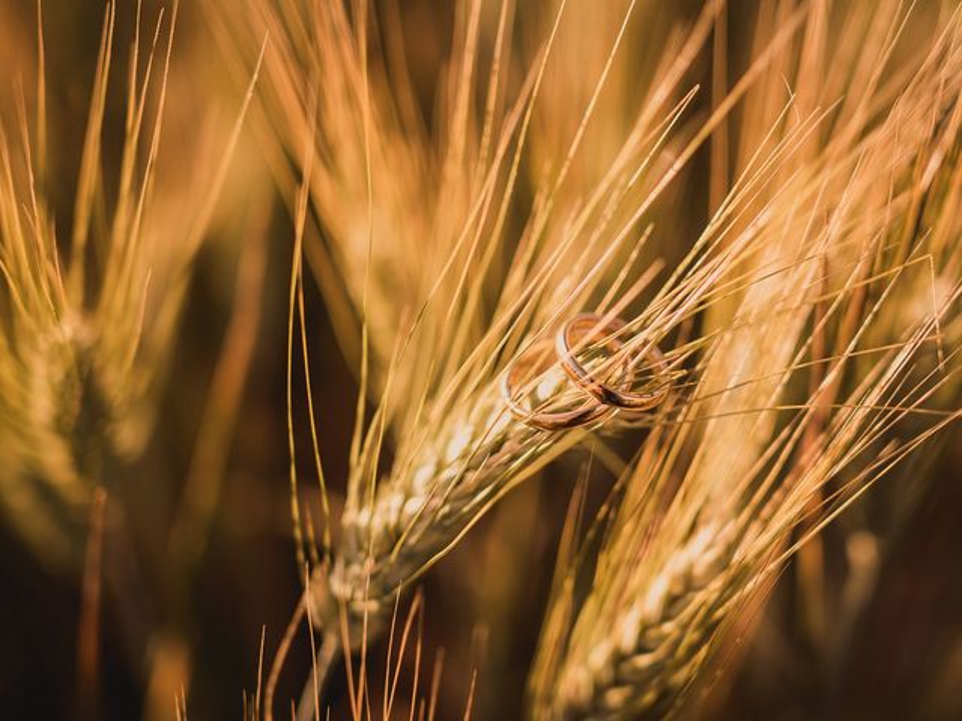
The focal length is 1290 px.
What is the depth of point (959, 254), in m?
0.302
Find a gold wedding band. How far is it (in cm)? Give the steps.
Position in the image: (535, 415)
Edge pixels: (511, 365), (579, 425)
Size in the image = √((579 - 511)² + (425 - 365)²) = 91 px
Actual size ≈ 1.7 cm
Distance = focal length × actual size / size in the image = 1290 × 1.7 / 91 = 24.1 cm
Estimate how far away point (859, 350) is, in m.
0.309
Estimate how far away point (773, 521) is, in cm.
26.7
